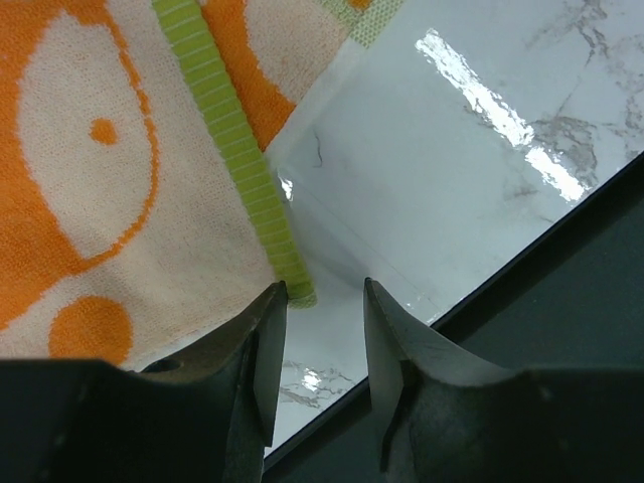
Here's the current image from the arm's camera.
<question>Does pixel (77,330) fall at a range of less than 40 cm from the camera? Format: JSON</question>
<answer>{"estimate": true}</answer>
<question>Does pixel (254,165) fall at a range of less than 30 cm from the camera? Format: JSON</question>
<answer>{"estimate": true}</answer>
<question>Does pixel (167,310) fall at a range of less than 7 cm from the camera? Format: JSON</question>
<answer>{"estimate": false}</answer>
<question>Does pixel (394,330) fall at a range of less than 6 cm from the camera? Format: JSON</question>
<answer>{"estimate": false}</answer>
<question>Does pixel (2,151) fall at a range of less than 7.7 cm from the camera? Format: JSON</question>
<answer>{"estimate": false}</answer>
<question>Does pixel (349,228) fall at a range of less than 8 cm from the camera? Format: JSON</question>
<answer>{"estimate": false}</answer>
